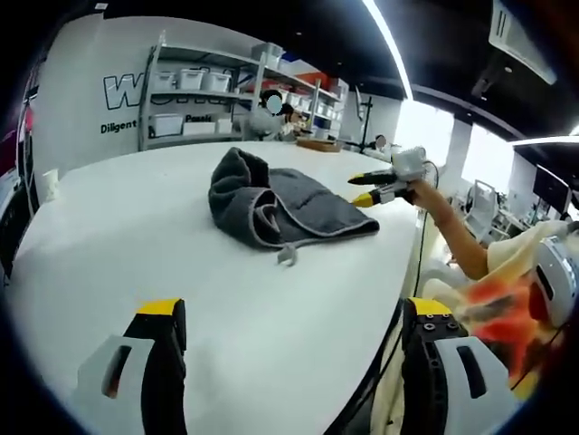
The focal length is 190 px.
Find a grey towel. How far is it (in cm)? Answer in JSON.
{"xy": [266, 207], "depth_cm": 27.5}
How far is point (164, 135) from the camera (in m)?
1.753
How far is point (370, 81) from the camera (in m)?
4.048
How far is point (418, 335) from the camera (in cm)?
6.2
